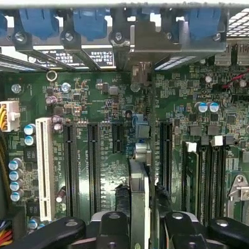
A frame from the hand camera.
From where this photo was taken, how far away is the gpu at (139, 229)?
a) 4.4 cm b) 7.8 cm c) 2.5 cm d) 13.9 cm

d) 13.9 cm

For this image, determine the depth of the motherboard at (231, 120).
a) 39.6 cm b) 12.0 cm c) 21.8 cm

c) 21.8 cm

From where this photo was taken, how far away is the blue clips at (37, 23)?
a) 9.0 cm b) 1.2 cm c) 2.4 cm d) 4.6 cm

a) 9.0 cm

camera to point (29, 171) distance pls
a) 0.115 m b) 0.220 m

b) 0.220 m

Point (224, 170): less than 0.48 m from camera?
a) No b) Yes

b) Yes

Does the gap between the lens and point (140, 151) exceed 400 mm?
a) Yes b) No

b) No

